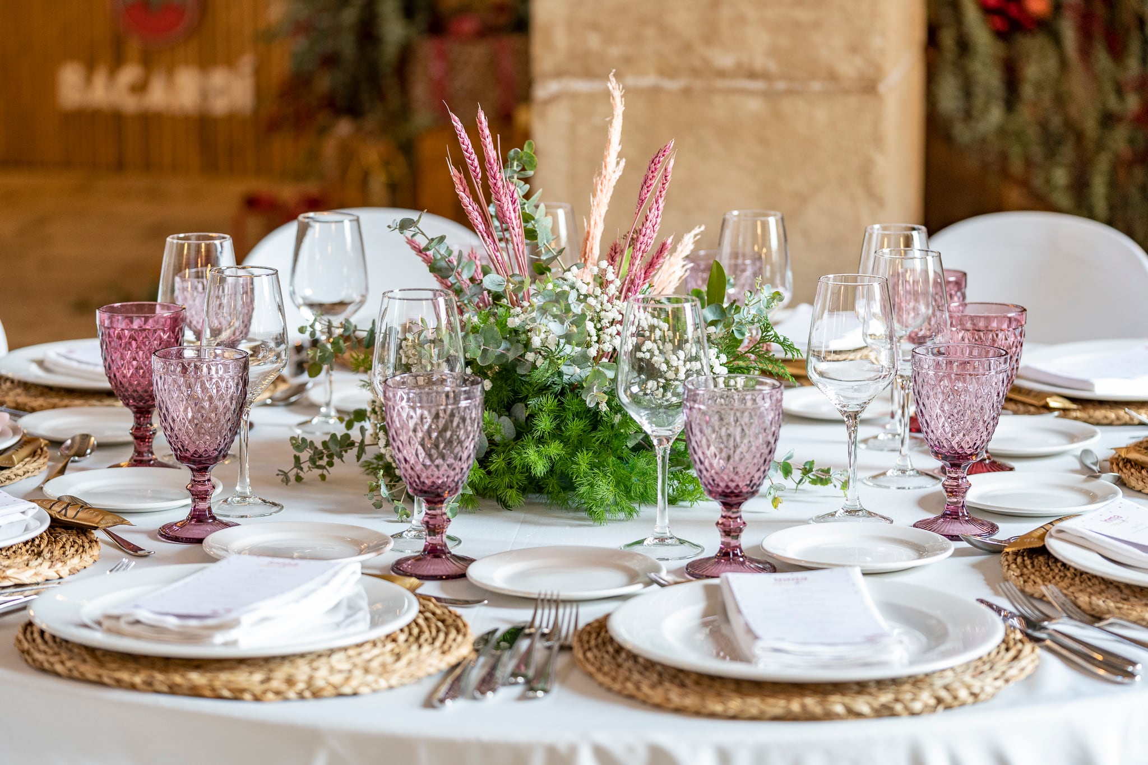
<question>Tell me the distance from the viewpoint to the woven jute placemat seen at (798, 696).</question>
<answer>1.45 m</answer>
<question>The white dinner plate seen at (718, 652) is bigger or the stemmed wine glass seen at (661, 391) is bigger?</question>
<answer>the white dinner plate</answer>
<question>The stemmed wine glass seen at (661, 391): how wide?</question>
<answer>0.08 m</answer>
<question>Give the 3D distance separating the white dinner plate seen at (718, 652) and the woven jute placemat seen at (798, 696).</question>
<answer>0.10 m</answer>
